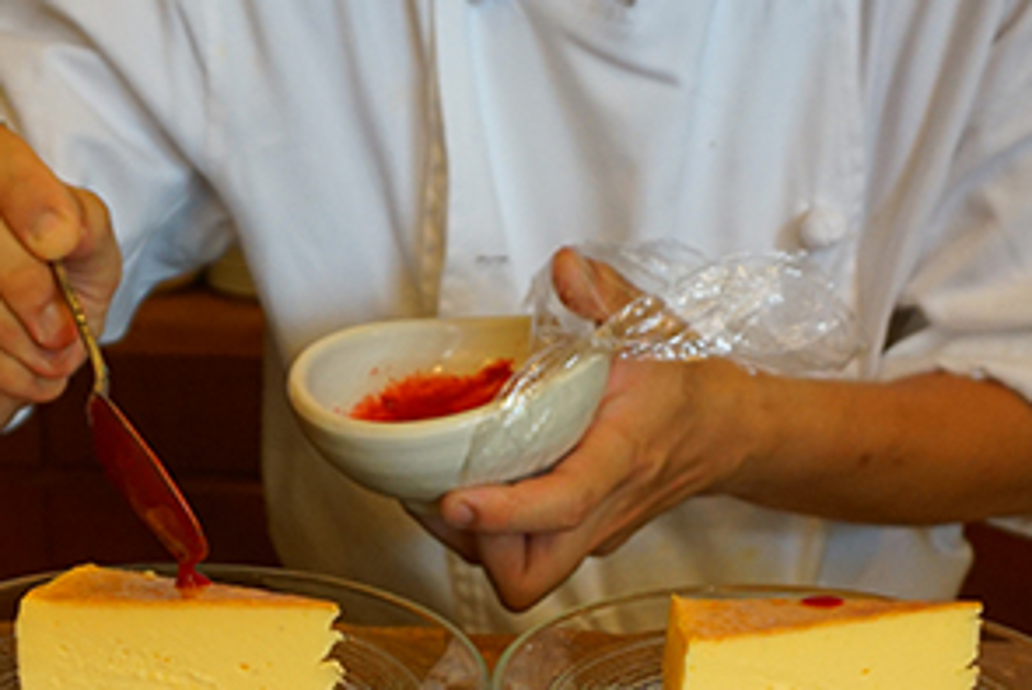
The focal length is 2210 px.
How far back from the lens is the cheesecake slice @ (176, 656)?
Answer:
approximately 779 mm
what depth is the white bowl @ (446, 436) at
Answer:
approximately 782 mm
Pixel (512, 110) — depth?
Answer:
approximately 1036 mm
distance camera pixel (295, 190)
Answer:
approximately 1051 mm
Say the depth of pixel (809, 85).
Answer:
approximately 1038 mm
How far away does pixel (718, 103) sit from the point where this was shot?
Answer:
approximately 1037 mm
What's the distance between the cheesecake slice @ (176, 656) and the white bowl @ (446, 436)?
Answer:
approximately 123 mm
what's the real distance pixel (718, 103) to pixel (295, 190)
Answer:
approximately 205 mm
